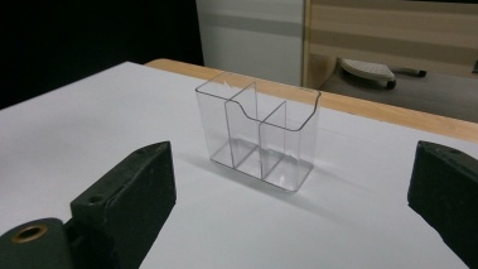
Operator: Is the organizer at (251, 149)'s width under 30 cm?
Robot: Yes.
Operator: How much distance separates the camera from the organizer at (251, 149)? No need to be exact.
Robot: 0.30 m.
